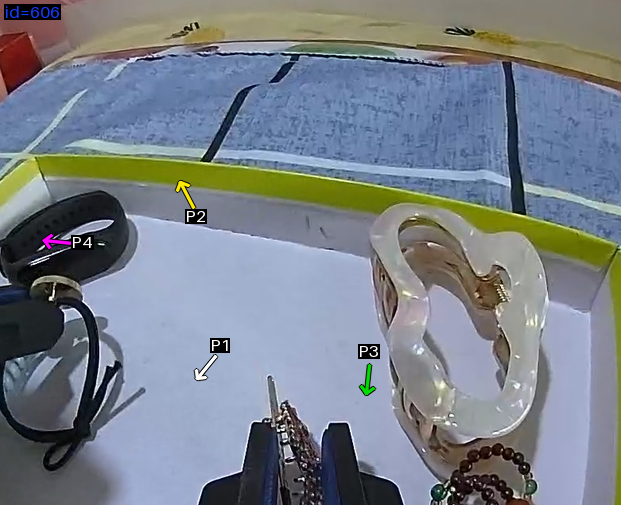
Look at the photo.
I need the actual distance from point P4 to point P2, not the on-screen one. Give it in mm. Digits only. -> 72
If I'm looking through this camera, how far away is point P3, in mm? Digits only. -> 150
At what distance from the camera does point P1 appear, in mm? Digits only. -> 158
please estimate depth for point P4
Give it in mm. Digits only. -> 207
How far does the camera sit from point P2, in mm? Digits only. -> 208
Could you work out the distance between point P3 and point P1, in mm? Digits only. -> 57
